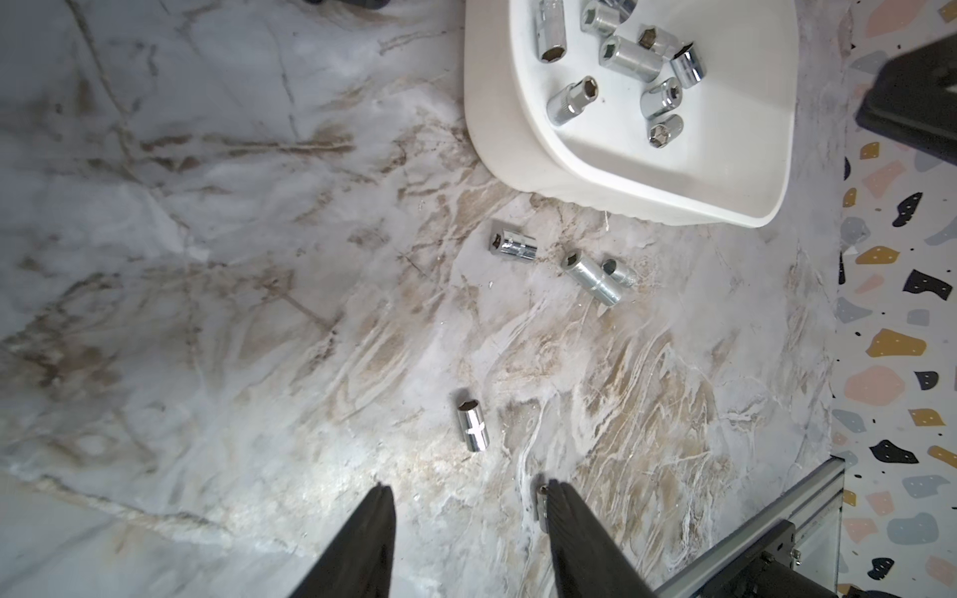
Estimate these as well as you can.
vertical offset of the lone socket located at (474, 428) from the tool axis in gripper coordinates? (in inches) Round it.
down 2 inches
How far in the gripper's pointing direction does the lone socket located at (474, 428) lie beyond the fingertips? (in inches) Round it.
approximately 3 inches
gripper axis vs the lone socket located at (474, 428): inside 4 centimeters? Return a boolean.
false
